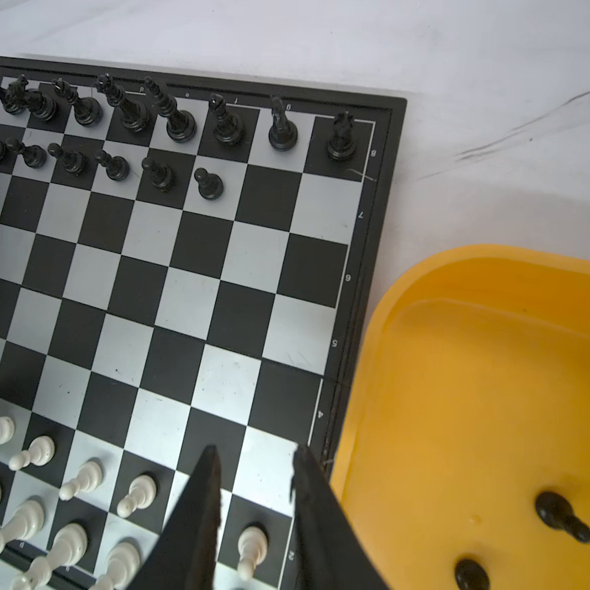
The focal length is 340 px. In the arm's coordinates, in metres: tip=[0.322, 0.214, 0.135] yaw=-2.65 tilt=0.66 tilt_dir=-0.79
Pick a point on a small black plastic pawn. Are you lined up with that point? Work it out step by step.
Small black plastic pawn: at (115, 165)
Spot straight below the gripper: (288, 395)
Gap right in the image ≈ -0.110 m
Gap up in the image ≈ 0.136 m
Image right, in the arm's axes = (cos(yaw), sin(yaw)) = (cos(-2.65), sin(-2.65)) = (-0.882, -0.472)
Image up, in the arm's axes = (-sin(yaw), cos(yaw)) = (0.472, -0.882)
Move = gap right × image right + gap up × image up = -0.110 × (-0.882, -0.472) + 0.136 × (0.472, -0.882) = (0.161, -0.068) m
Goal = tip + move = (0.322, 0.214) + (0.161, -0.068) = (0.483, 0.146) m
Distance to move = √(0.161² + (-0.068)²) = 0.175 m
Lined up (within 0.02 m)? 0.175 ≥ 0.02, so no
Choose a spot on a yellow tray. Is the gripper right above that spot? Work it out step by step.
Yellow tray: at (547, 371)
Spot straight below the gripper: (288, 395)
Gap right in the image ≈ 0.139 m
Gap up in the image ≈ 0.013 m
Image right, in the arm's axes = (cos(yaw), sin(yaw)) = (cos(-2.65), sin(-2.65)) = (-0.882, -0.472)
Image up, in the arm's axes = (-sin(yaw), cos(yaw)) = (0.472, -0.882)
Move = gap right × image right + gap up × image up = 0.139 × (-0.882, -0.472) + 0.013 × (0.472, -0.882) = (-0.116, -0.077) m
Goal = tip + move = (0.322, 0.214) + (-0.116, -0.077) = (0.206, 0.137) m
Distance to move = √((-0.116)² + (-0.077)²) = 0.139 m
Lined up (within 0.02 m)? 0.139 ≥ 0.02, so no
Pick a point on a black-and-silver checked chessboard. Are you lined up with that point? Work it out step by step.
Black-and-silver checked chessboard: at (149, 321)
Spot straight below the gripper: (288, 395)
Gap right in the image ≈ -0.087 m
Gap up in the image ≈ 0.040 m
Image right, in the arm's axes = (cos(yaw), sin(yaw)) = (cos(-2.65), sin(-2.65)) = (-0.882, -0.472)
Image up, in the arm's axes = (-sin(yaw), cos(yaw)) = (0.472, -0.882)
Move = gap right × image right + gap up × image up = -0.087 × (-0.882, -0.472) + 0.040 × (0.472, -0.882) = (0.096, 0.006) m
Goal = tip + move = (0.322, 0.214) + (0.096, 0.006) = (0.418, 0.220) m
Distance to move = √(0.096² + 0.006²) = 0.096 m
Lined up (within 0.02 m)? 0.096 ≥ 0.02, so no
